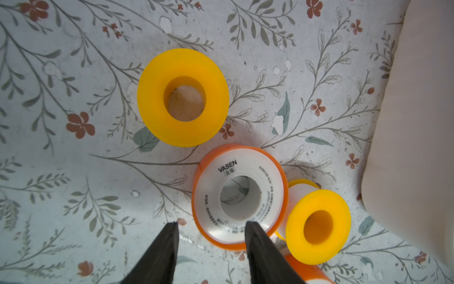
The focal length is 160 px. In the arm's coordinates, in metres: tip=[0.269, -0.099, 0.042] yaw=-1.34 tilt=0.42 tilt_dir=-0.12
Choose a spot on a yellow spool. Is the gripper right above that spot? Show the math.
Yellow spool: at (180, 67)
Where the gripper would land: (213, 219)
Offset right in the image ~ -0.019 m
Offset up in the image ~ 0.093 m
Image right, in the arm's axes = (cos(yaw), sin(yaw)) = (cos(-1.34), sin(-1.34)) = (0.229, -0.973)
Image up, in the arm's axes = (-sin(yaw), cos(yaw)) = (0.973, 0.229)
Move = offset right * image right + offset up * image up = -0.019 * (0.229, -0.973) + 0.093 * (0.973, 0.229) = (0.086, 0.040) m
Goal = tip + move = (0.269, -0.099) + (0.086, 0.040) = (0.355, -0.059) m
Length of the move = sqrt(0.086**2 + 0.040**2) = 0.095 m
Lined up (within 0.02 m)? 0.095 >= 0.02, so no
